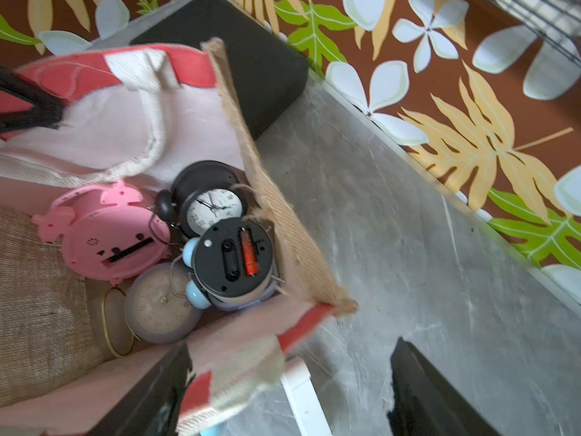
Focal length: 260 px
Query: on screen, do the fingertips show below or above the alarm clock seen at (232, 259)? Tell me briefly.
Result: The fingertips appear below the alarm clock seen at (232, 259) in the frame.
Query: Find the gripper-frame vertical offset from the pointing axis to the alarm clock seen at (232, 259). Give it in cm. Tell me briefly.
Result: You'd move 7.9 centimetres down.
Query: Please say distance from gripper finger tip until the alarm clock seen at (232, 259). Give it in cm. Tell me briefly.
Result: I estimate 19.3 centimetres.
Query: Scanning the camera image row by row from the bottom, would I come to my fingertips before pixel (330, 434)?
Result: No.
